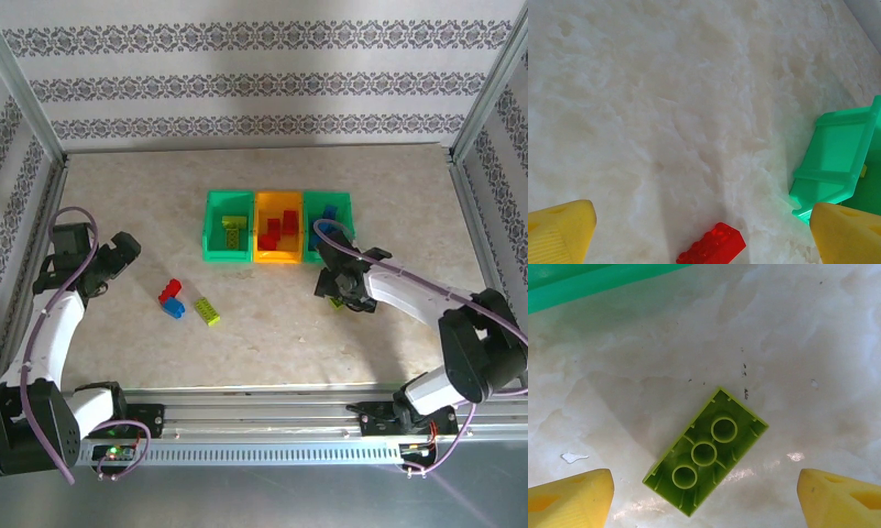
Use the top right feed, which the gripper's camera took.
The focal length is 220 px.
- How far sideways, vertically and forward or back is the red brick at pixel (712, 246) from the tool tip?
A. right 0 inches; up 5 inches; forward 3 inches
B. right 0 inches; down 5 inches; forward 3 inches
- B
